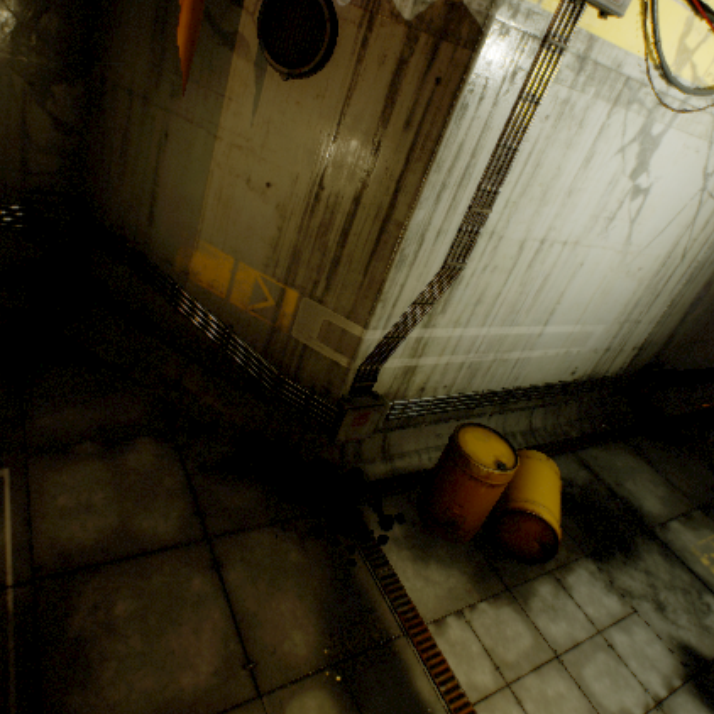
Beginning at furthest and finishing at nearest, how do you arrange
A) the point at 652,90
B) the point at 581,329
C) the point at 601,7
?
the point at 581,329, the point at 652,90, the point at 601,7

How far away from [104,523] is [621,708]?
534 cm

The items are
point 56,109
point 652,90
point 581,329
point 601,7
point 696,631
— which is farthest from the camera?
point 581,329

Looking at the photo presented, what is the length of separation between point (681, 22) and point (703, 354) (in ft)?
25.6

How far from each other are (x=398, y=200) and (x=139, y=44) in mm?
3353

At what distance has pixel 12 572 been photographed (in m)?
4.77

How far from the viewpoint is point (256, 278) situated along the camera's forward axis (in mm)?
6119

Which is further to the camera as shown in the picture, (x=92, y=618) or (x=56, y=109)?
(x=56, y=109)

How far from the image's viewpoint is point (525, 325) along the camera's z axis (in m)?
7.24

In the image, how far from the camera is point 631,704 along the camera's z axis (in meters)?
5.73

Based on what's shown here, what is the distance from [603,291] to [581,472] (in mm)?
2862

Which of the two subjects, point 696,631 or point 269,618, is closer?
point 269,618

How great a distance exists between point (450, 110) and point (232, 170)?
2.45 meters

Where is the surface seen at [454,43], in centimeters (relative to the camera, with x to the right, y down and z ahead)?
(82, -265, 432)

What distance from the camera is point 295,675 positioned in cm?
488

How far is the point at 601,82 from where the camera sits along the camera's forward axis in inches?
202

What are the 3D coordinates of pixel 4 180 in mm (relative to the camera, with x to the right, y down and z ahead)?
(-4220, -2130, 6287)

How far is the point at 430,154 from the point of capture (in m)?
4.77

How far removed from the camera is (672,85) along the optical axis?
5.66 m

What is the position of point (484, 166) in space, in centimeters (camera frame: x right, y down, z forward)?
(125, -186, 511)

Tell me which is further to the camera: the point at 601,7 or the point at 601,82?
the point at 601,82

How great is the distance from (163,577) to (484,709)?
123 inches

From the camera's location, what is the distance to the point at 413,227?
204 inches
